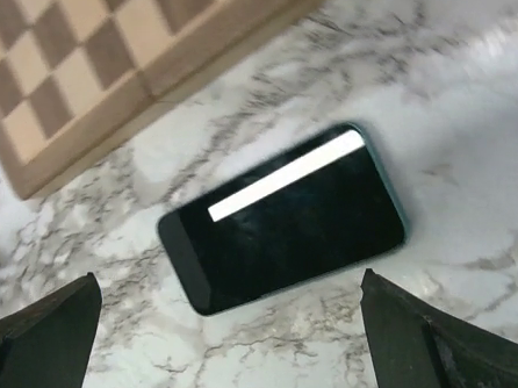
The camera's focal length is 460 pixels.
> Width of the phone please. Reply in plain English.
The phone has a width of 6.8 cm.
